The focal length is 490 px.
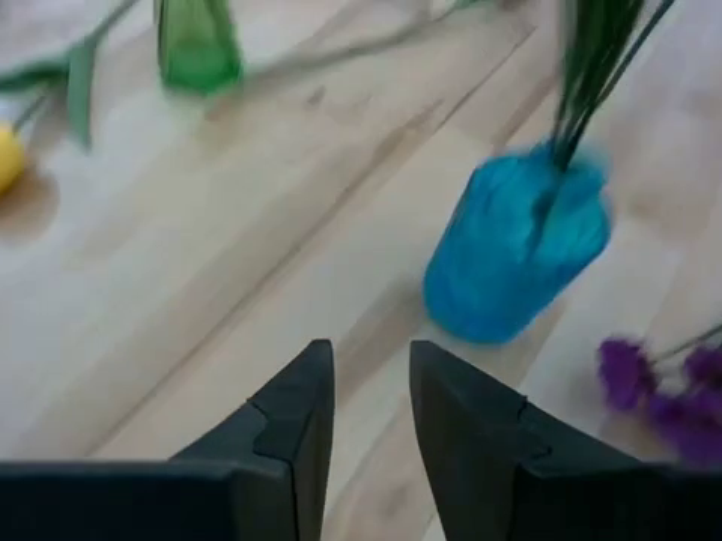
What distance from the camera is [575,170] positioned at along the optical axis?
19.1 centimetres

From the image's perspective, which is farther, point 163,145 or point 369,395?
point 163,145

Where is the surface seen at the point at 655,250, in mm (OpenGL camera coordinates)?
(182, 12, -312)

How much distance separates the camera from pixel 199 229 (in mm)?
276

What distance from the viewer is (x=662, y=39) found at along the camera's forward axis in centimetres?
43.1

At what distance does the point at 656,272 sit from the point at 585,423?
0.113 metres

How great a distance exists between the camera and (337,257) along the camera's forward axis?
10.99 inches

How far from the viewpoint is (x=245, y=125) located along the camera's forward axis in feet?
1.055

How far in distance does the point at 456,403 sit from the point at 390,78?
0.329m

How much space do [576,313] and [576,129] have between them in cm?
13.5

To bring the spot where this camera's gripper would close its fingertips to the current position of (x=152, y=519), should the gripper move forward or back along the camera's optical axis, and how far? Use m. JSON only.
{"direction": "back", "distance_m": 0.075}

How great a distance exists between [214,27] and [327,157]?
11.2 cm

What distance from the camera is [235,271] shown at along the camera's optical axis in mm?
266

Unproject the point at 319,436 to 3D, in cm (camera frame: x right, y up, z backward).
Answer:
(-0.7, -2.6, -7.6)

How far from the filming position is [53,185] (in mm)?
278

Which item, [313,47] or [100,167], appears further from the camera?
[313,47]

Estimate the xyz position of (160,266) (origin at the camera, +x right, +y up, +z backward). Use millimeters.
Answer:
(-111, 2, -261)

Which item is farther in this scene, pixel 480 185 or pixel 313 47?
pixel 313 47

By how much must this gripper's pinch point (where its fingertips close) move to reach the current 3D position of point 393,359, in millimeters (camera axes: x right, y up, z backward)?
(13, -26, -144)

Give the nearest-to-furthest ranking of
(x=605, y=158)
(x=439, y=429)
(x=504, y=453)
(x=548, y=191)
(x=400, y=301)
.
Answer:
1. (x=504, y=453)
2. (x=439, y=429)
3. (x=548, y=191)
4. (x=400, y=301)
5. (x=605, y=158)

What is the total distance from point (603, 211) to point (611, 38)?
0.068 metres

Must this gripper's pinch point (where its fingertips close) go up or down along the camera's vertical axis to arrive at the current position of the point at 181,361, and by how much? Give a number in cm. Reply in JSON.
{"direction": "down", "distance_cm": 2.5}

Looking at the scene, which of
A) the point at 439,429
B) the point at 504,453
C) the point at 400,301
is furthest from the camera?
the point at 400,301

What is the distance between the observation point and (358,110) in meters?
0.342

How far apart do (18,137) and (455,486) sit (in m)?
0.336

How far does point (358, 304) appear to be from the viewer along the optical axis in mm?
267

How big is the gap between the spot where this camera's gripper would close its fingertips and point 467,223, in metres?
0.119
